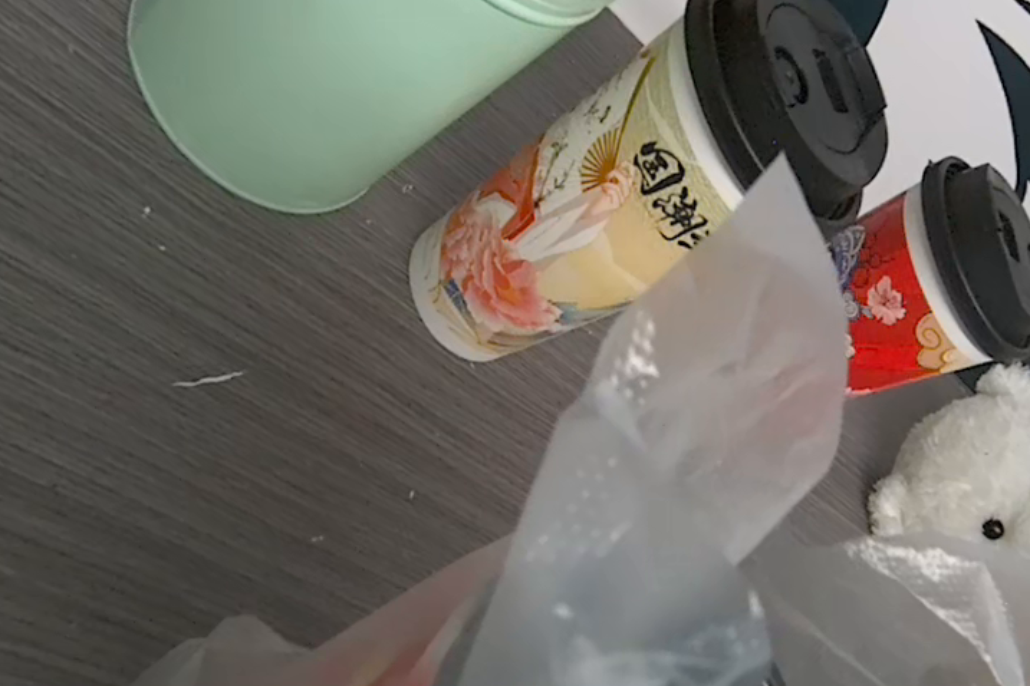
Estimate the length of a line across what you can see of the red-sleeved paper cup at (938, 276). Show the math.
Real size ≈ 7.2 cm
Edge pixels: (918, 187), (959, 367)
Apparent size = √((959 - 918)² + (367 - 187)²) = 185 px
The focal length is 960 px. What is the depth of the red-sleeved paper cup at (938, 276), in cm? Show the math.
Distance from the camera = focal length · real size / apparent size = 960 · 7.2 / 185 = 37.4 cm
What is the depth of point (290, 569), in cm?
31.6
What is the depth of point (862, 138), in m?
0.315
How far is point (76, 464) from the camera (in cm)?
27.5
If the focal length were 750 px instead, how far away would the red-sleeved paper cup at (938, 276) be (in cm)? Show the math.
Distance from the camera = focal length · real size / apparent size = 750 · 7.2 / 185 = 29.2 cm
